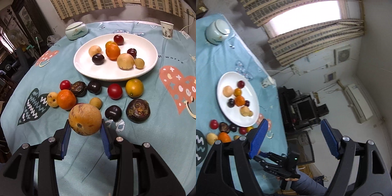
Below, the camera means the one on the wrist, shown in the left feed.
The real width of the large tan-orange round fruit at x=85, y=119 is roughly 4 cm.
